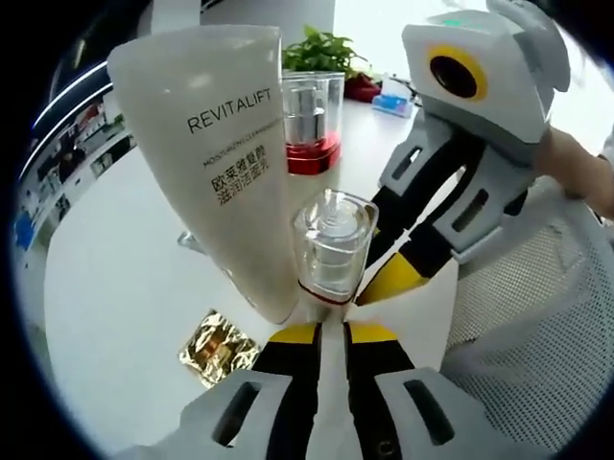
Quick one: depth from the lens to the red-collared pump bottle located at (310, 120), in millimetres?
83 mm
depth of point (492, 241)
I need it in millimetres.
73 mm
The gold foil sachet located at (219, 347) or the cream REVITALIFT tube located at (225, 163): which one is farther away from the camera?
the gold foil sachet
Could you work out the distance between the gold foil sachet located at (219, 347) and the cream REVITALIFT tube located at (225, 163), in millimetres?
160 mm
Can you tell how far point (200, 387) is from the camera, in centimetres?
11.0 cm
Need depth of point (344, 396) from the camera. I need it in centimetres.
12.0 cm
